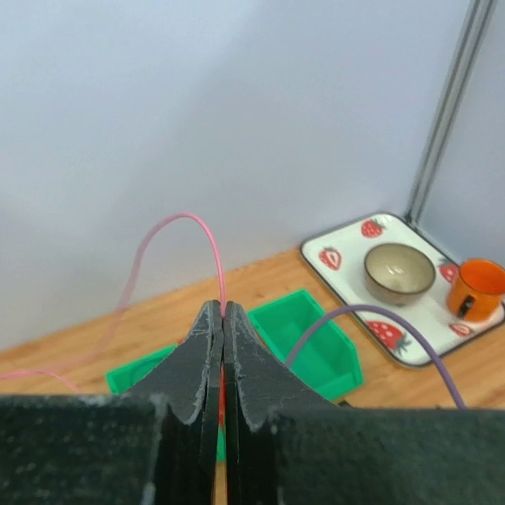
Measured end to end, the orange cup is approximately 11.4cm.
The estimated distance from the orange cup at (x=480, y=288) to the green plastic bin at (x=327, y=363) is 30.9cm.
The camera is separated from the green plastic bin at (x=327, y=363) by 77.6cm.
